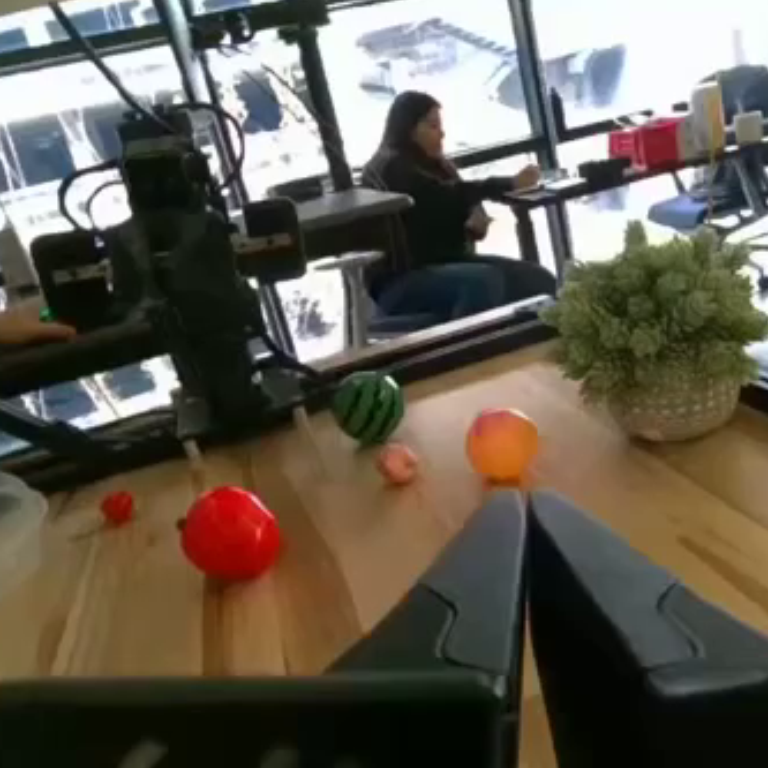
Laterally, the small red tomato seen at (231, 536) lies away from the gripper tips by 15.1 centimeters left.
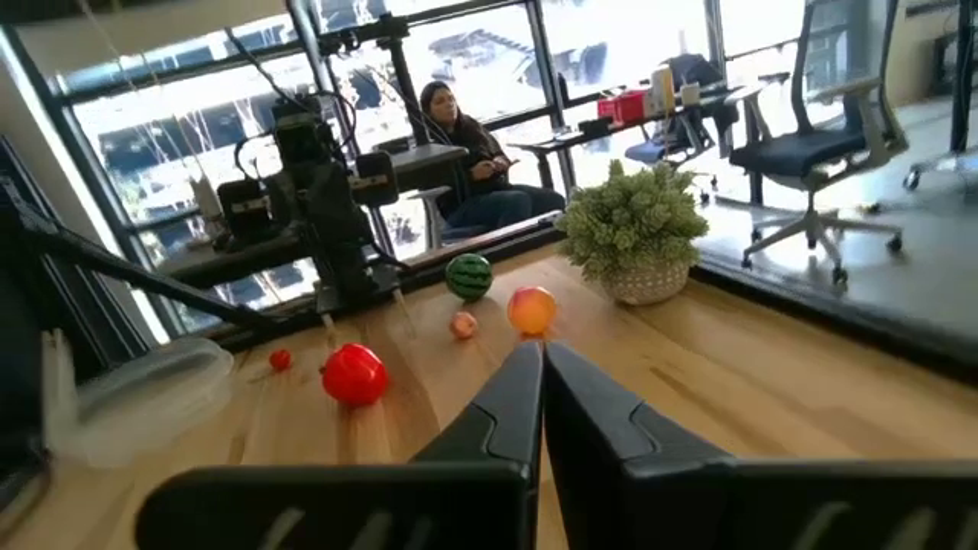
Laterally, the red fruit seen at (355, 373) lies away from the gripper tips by 14.5 centimeters left.
